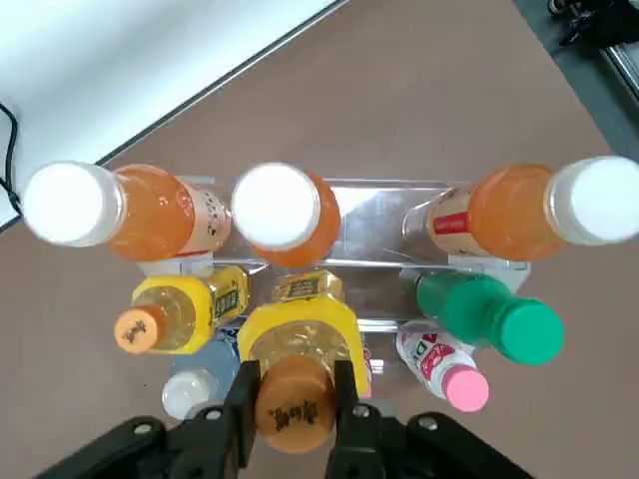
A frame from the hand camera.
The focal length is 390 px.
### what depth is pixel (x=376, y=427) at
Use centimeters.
It's about 10.1 centimeters away.

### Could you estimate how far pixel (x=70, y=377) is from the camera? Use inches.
Depth: 21.9 inches.

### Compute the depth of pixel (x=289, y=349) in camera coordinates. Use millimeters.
Approximately 160 millimeters.

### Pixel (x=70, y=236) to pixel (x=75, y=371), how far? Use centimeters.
approx 49.3 centimeters

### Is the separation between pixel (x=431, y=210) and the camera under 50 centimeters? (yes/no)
Yes.

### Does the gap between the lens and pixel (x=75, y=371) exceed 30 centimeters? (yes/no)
Yes.

